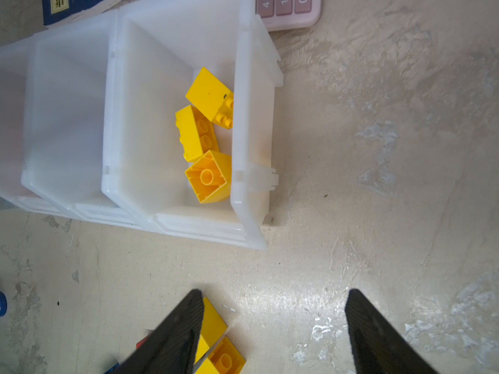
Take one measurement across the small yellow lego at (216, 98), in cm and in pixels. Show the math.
Physical span ≈ 3.1 cm
Edges: (203, 113), (226, 87)
Span in the image = √((226 − 203)² + (113 − 87)²) = 35 px
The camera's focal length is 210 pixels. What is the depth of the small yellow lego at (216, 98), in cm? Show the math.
Depth = focal length × physical span ÷ span in the image = 210 × 3.1 ÷ 35 = 18.6 cm
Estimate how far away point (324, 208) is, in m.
0.19
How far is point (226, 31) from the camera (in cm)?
17.4
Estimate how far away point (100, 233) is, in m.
0.29
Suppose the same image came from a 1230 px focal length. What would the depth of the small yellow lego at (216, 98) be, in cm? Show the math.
Depth = focal length × physical span ÷ span in the image = 1230 × 3.1 ÷ 35 = 108.9 cm
